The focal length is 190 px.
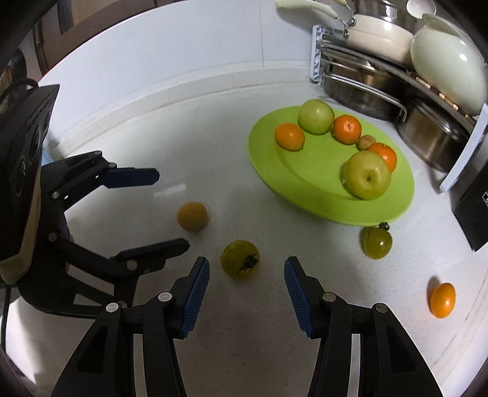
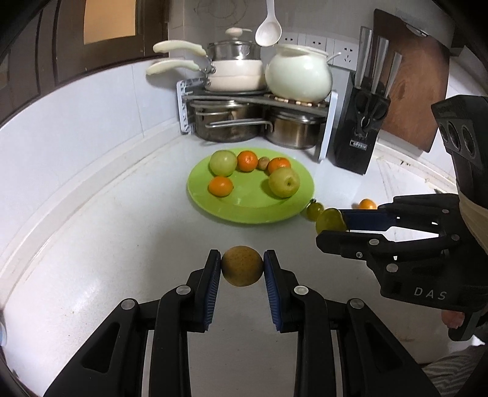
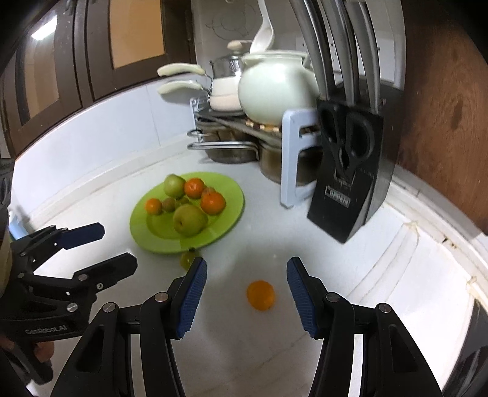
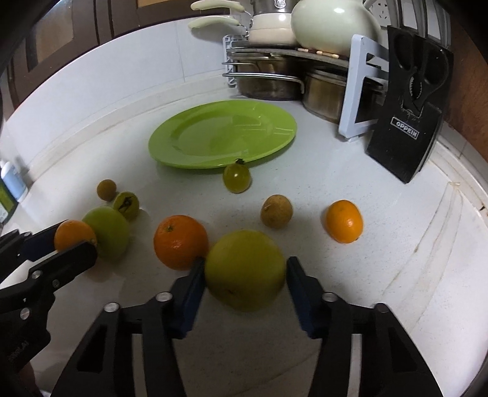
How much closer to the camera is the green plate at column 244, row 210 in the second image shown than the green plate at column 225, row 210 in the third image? 1.8 inches
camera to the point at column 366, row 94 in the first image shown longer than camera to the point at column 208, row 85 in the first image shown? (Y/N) N
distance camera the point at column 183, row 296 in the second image 2.9 inches
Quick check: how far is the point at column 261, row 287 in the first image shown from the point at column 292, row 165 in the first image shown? 5.3 inches
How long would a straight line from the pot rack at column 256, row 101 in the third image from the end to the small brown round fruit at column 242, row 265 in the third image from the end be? 14.7 inches
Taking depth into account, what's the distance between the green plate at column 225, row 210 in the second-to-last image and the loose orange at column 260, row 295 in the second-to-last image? 6.5 inches
